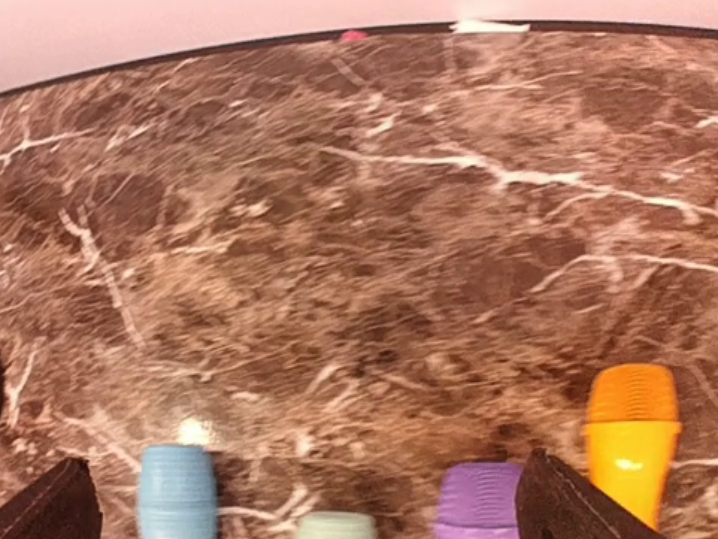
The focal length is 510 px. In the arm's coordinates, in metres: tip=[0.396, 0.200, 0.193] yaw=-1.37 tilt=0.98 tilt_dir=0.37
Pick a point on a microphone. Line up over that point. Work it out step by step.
Microphone: at (176, 483)
Spot straight below the gripper: (396, 494)
Error right in the image ~ -0.112 m
Error up in the image ~ 0.005 m
Image right, in the arm's axes = (cos(yaw), sin(yaw)) = (cos(-1.37), sin(-1.37)) = (0.199, -0.980)
Image up, in the arm's axes = (-sin(yaw), cos(yaw)) = (0.980, 0.199)
Move = error right * image right + error up * image up = -0.112 * (0.199, -0.980) + 0.005 * (0.980, 0.199) = (-0.017, 0.111) m
New position = tip + move = (0.396, 0.200) + (-0.017, 0.111) = (0.379, 0.311) m
Length of the move = sqrt((-0.017)**2 + 0.111**2) = 0.112 m
Lined up already (within 0.02 m)? 0.112 >= 0.02, so no
